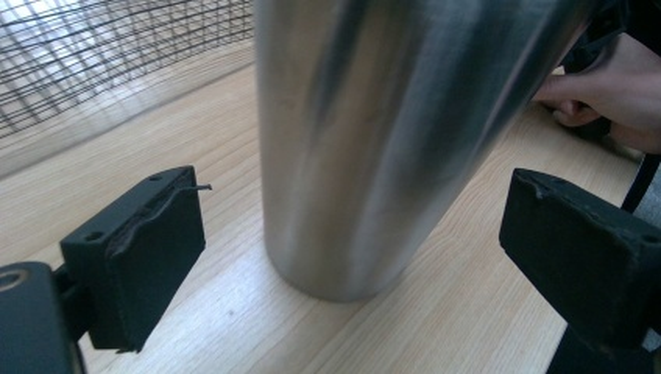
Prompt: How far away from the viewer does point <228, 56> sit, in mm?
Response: 296 mm.

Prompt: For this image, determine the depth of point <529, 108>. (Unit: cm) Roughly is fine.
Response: 31 cm.

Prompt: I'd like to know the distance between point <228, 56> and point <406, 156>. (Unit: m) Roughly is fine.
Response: 0.25 m.

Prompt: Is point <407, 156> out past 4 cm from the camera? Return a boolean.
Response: True

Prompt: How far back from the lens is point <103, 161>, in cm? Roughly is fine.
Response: 22 cm.

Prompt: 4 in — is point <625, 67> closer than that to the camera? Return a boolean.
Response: False

